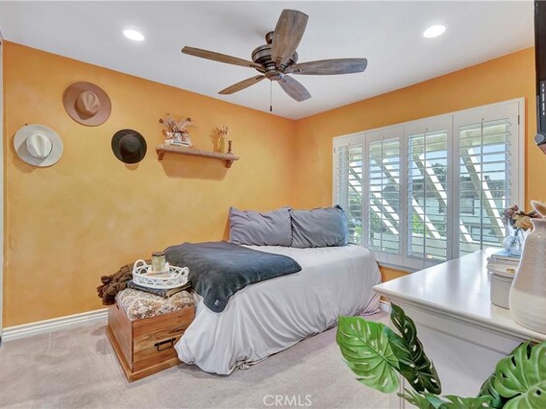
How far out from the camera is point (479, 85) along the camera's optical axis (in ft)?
8.29

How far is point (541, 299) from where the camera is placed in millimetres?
692

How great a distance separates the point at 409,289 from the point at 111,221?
282cm

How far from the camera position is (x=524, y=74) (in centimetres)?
226

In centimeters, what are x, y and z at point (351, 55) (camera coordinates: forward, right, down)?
(246, 70, -133)

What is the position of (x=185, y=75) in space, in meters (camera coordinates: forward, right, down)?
(2.93, -0.91, -1.35)

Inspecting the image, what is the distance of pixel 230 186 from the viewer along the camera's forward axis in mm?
3760

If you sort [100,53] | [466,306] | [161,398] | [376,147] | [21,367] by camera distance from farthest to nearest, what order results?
[376,147], [100,53], [21,367], [161,398], [466,306]

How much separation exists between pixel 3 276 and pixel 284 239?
8.42 feet

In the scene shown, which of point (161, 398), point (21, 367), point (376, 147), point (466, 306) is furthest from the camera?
point (376, 147)

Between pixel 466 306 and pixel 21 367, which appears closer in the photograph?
pixel 466 306

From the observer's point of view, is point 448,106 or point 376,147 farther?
point 376,147

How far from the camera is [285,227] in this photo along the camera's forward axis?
340cm

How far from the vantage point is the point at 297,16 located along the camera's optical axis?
4.82 feet

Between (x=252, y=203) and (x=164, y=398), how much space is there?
2.61m

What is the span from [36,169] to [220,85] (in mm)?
1939

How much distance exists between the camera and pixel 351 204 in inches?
141

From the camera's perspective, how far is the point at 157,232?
3.14 meters

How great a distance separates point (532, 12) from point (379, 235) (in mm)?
2234

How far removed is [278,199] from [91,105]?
259 centimetres

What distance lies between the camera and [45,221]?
255 cm

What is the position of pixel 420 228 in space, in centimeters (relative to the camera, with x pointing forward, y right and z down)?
(286, 154, 26)
